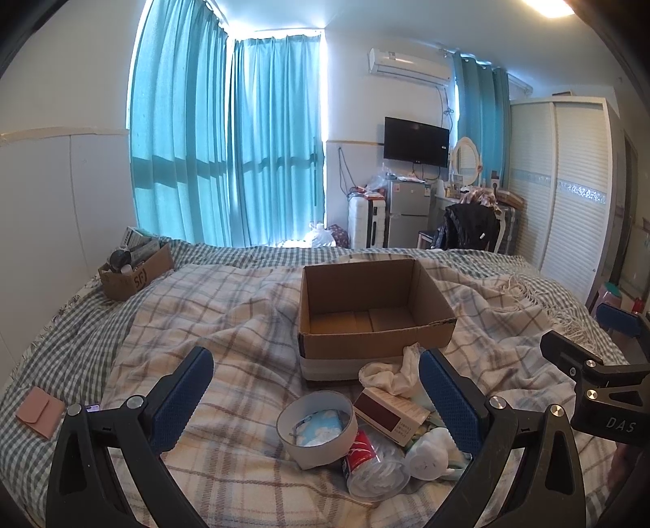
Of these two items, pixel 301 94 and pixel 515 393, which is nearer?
pixel 515 393

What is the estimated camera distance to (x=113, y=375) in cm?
28.3

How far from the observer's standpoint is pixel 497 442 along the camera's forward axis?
0.043 metres

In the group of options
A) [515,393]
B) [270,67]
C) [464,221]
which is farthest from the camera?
[270,67]

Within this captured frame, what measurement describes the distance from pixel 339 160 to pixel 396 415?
239.7 centimetres

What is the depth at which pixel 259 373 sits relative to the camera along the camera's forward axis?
1.071 feet

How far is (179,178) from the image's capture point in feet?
3.998

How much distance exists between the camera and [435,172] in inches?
88.13

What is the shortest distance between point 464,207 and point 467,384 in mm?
1685

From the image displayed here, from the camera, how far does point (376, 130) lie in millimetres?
2079

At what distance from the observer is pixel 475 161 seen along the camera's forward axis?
2.096 m

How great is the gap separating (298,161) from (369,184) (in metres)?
0.747

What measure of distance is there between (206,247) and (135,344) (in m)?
0.513

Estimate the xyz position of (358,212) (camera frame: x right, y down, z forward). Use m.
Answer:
(0.368, -0.554, 2.053)

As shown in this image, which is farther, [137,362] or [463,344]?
[463,344]

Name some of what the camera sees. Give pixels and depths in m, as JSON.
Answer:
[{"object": "crumpled cloth", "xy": [392, 372], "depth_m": 0.285}, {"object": "translucent turquoise curtains", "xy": [228, 142], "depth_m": 2.066}, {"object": "open cardboard box", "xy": [375, 312], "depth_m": 0.492}]

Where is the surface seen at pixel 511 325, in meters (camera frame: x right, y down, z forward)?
(0.380, 0.092, 0.367)

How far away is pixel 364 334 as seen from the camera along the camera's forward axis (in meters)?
0.295
